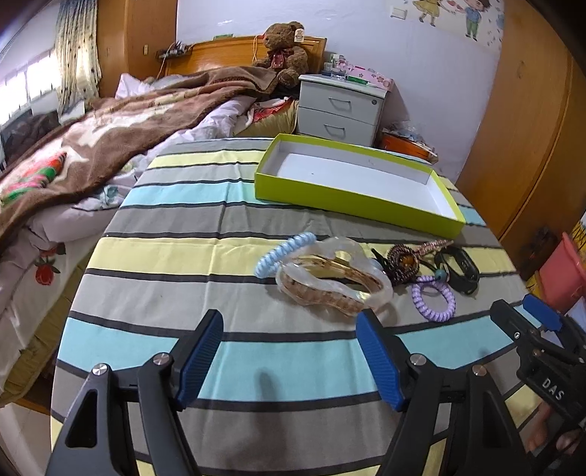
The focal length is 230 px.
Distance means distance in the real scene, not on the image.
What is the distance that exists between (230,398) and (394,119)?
155.4 cm

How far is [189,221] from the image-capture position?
0.769 feet

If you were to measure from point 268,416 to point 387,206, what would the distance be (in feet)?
0.776

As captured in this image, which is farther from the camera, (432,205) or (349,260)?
(432,205)

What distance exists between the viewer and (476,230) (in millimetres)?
293

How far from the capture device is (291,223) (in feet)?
0.815

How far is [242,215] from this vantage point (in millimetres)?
246

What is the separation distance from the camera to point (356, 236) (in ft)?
0.803

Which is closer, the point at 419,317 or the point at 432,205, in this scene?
the point at 419,317

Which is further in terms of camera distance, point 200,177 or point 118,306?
point 200,177

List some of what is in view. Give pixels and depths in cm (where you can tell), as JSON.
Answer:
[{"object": "striped desk", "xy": [202, 253], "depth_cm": 20.5}, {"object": "green tray", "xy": [352, 199], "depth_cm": 25.0}, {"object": "beaded brooch", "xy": [404, 257], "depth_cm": 21.6}, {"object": "blue coil band", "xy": [283, 248]}]

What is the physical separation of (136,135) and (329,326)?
0.716 m

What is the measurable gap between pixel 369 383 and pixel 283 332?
7.7 centimetres

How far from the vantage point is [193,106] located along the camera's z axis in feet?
2.479

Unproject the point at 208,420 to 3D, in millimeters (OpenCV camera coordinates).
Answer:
(-54, 117, 107)

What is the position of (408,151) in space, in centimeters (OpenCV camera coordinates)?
(64.5, -49.6, 111.6)

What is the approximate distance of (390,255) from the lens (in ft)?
0.728

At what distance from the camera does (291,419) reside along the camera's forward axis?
0.115 metres
